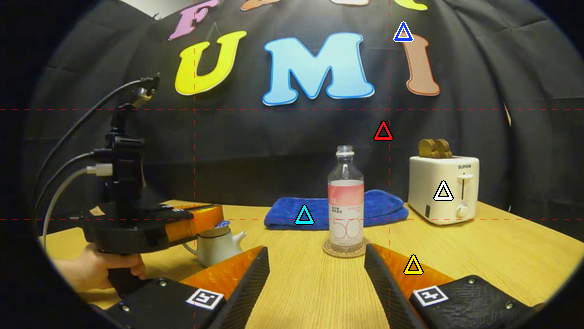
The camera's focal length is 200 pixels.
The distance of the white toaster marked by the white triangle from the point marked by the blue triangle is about 722 mm.
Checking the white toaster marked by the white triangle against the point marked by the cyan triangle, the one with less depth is the white toaster marked by the white triangle.
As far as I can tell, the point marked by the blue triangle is 519 mm from the camera.
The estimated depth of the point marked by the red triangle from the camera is 560 mm.
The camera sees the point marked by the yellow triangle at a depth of 92 mm.
